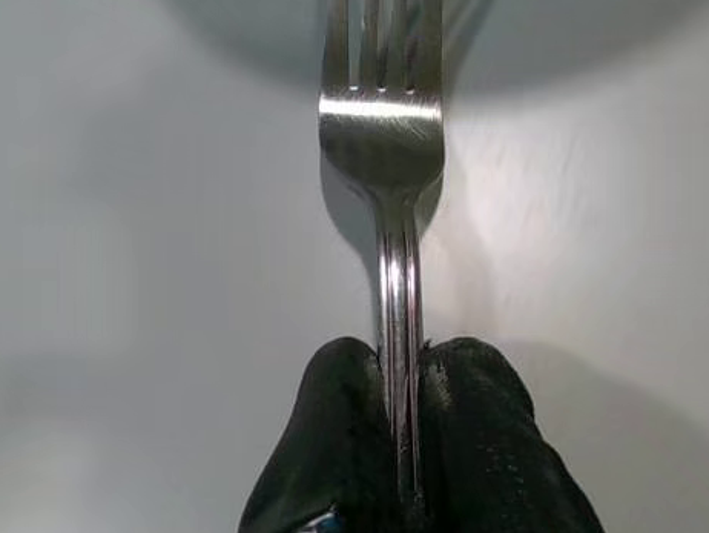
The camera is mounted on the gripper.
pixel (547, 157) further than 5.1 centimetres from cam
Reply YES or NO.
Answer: YES.
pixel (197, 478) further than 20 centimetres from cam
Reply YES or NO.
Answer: NO.
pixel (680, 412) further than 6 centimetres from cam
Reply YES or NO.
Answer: YES.
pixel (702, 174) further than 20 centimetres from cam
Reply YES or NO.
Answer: NO.
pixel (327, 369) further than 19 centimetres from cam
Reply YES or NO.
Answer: NO.
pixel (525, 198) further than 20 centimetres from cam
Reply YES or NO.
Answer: NO.
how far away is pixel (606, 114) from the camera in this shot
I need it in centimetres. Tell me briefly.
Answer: 11.9 centimetres from the camera.
